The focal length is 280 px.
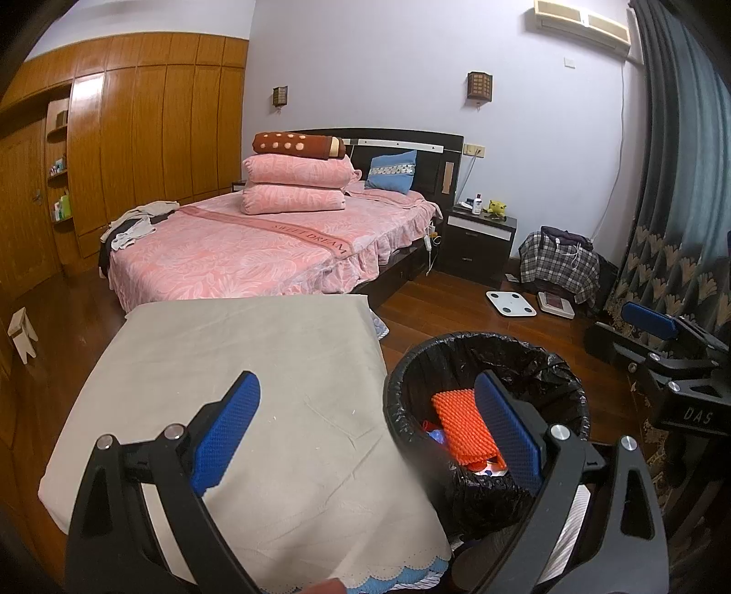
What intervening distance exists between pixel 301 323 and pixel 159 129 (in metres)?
3.242

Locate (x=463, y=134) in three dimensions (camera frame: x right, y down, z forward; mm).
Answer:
(754, -1307, 1853)

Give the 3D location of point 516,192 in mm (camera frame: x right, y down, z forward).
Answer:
(1145, -826, 1832)

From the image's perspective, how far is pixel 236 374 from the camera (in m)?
0.411

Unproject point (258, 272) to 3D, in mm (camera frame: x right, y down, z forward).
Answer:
(-353, -88, 855)

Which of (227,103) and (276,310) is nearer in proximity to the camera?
(276,310)

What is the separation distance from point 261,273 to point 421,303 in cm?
102.6

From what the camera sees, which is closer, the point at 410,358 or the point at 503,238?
the point at 410,358

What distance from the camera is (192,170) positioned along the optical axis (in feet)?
8.639

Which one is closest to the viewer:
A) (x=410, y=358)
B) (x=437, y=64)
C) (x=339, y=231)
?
(x=410, y=358)

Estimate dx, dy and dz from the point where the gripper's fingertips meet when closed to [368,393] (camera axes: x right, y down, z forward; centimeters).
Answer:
(0.1, 10.4, 27.4)

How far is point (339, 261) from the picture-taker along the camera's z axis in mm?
1110

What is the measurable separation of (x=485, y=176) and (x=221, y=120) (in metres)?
3.155

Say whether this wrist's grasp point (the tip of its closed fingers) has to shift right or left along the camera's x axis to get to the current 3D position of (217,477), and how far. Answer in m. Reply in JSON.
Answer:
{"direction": "left", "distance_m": 0.050}

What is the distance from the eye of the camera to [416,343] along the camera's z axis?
1.319m

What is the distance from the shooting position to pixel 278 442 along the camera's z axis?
316 mm

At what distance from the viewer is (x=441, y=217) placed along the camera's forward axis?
2026 mm

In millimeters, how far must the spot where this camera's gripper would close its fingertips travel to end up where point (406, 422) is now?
245

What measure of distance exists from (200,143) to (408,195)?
2.655 m

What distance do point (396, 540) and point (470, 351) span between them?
1.235 ft

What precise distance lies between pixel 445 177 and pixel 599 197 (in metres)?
1.271

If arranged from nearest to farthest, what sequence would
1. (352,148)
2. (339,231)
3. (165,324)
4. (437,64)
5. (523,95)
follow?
(165,324) → (339,231) → (523,95) → (437,64) → (352,148)

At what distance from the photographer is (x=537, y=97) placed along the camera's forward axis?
1.413m

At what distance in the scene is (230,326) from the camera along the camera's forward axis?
51.8 centimetres

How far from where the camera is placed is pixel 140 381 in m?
0.353

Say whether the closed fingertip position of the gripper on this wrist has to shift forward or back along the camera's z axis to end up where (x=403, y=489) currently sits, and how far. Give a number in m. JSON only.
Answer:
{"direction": "forward", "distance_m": 0.142}

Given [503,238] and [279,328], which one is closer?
[279,328]
